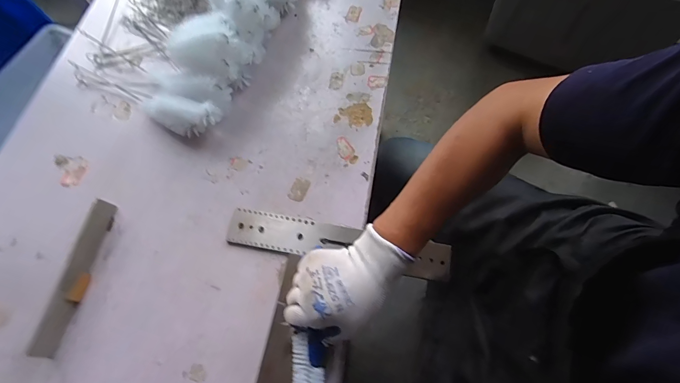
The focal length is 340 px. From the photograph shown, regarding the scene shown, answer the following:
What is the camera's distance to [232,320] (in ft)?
1.442

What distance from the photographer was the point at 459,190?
14.67 inches

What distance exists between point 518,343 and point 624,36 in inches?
45.30

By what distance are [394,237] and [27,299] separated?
493 millimetres

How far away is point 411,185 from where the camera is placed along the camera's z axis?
39.4 cm

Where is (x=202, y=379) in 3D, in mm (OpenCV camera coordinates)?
(-165, 225, 411)

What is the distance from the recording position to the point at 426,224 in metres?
0.378

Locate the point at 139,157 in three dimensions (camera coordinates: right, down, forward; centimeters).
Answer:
(-30.7, -5.2, 52.7)

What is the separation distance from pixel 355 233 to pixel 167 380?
0.289 meters

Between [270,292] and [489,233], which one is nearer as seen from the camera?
[270,292]

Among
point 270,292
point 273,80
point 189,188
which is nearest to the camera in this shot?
point 270,292

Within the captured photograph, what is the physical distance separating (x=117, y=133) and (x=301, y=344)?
0.439m

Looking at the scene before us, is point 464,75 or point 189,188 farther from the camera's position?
point 464,75

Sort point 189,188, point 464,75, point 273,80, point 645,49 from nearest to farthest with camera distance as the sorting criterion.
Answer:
point 189,188 → point 273,80 → point 645,49 → point 464,75

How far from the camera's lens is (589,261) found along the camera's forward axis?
0.448 metres

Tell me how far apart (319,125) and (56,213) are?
1.356 feet

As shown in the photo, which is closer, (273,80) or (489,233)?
(489,233)

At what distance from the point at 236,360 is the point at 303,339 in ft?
0.351

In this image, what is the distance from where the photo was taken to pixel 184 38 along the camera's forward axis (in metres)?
0.516

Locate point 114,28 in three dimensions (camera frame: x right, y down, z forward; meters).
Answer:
(-0.428, -0.308, 0.652)

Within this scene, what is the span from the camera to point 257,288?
1.482ft

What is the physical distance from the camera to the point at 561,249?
1.557 feet

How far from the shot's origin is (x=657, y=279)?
0.221 m
